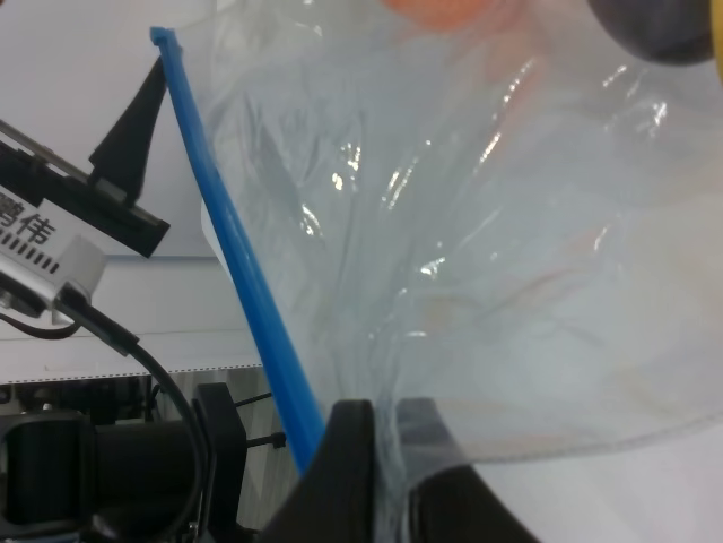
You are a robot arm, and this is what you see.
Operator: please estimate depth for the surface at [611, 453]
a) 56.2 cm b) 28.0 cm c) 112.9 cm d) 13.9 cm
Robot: b
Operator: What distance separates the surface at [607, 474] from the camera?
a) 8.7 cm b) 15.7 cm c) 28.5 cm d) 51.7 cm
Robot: c
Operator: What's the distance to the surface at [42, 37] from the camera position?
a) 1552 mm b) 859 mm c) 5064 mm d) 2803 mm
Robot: b
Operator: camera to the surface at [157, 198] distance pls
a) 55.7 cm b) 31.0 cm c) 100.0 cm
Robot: c
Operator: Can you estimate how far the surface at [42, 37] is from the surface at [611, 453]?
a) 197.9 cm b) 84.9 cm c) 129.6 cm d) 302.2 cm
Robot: b
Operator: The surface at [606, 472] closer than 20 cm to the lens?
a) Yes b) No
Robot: b
